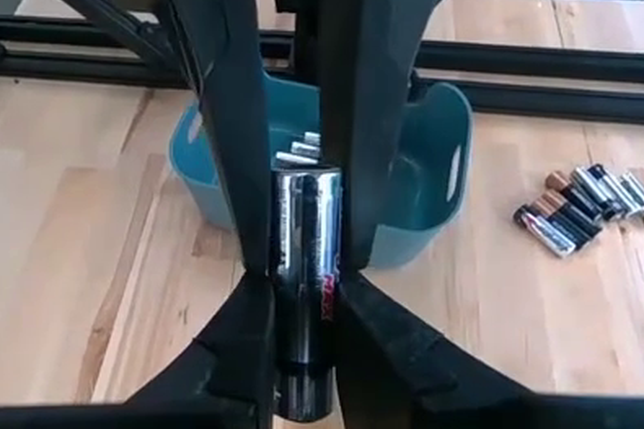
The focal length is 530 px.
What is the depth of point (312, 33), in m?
0.454
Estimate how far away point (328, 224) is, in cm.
9.5
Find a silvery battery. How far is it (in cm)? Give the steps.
Pixel: (307, 186)
Opposite edges: (300, 421), (308, 167)
Size in pixels = √((308 - 300)² + (421 - 167)²) = 254 px
Real size ≈ 4.9 cm
Depth = focal length · real size / size in pixels = 530 · 4.9 / 254 = 10.2 cm
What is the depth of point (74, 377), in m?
0.367
